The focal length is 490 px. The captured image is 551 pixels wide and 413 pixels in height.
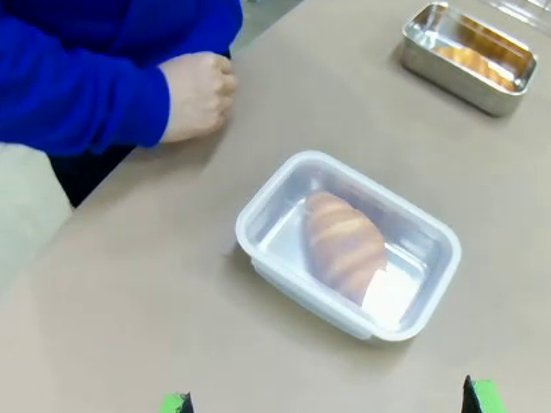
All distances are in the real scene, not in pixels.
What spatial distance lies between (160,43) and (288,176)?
0.219 meters

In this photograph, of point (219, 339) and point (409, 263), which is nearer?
point (219, 339)

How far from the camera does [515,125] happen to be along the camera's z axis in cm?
60.3

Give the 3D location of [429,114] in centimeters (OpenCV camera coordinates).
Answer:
(19.6, -12.2, 60.0)

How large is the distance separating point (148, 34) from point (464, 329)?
45.2cm

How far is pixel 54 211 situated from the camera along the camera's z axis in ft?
5.144

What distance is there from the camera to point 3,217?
1.553 metres

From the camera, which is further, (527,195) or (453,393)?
(527,195)

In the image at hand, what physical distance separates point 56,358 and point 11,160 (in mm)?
1536

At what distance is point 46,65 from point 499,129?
1.776ft

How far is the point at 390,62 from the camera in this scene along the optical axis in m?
0.651

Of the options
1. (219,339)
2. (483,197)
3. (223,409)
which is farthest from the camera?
(483,197)

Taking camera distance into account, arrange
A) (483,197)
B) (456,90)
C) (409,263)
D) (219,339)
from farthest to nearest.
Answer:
(456,90) → (483,197) → (409,263) → (219,339)

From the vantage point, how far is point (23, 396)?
1.299 feet

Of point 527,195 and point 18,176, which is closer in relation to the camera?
point 527,195

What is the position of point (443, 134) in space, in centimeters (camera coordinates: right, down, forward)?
(20.8, -9.3, 58.4)

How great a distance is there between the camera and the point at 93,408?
395mm

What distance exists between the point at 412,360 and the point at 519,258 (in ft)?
0.595

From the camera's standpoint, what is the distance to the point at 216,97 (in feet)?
1.681

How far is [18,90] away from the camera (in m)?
0.373

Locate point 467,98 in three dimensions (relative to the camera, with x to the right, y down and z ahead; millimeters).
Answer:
(252, -149, 606)

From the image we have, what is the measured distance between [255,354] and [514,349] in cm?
26.1

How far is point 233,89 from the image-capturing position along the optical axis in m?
0.544
